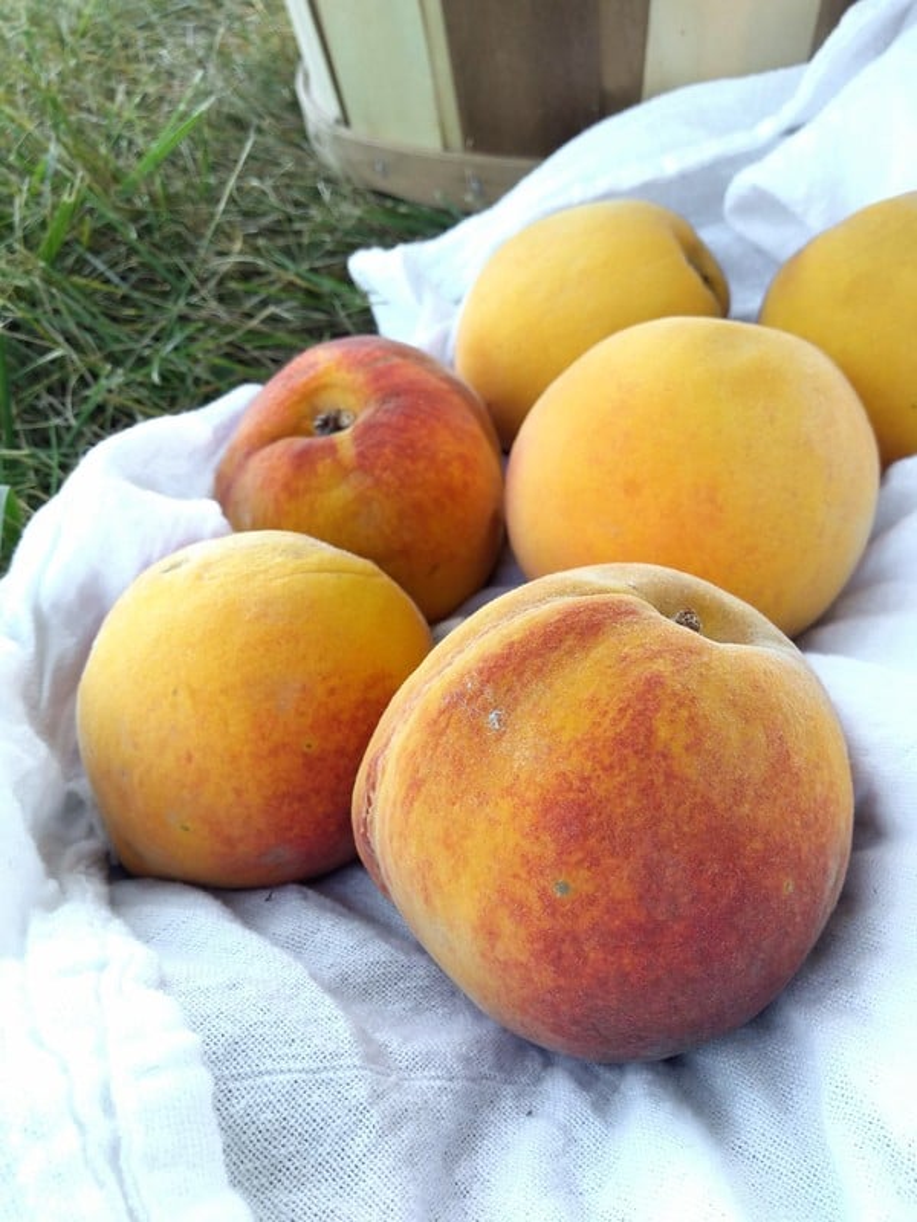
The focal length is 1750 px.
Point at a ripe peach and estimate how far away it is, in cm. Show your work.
Location: (610, 808)
Opposite edges: (463, 625), (766, 1001)
Apparent size = sqrt((766 - 463)**2 + (1001 - 625)**2) = 483 px
Physical size ~ 7.5 cm
Distance = focal length * physical size / apparent size = 1750 * 7.5 / 483 = 27.2 cm
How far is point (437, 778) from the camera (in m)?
0.28
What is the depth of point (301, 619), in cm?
31.5
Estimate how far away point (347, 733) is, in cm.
31.5
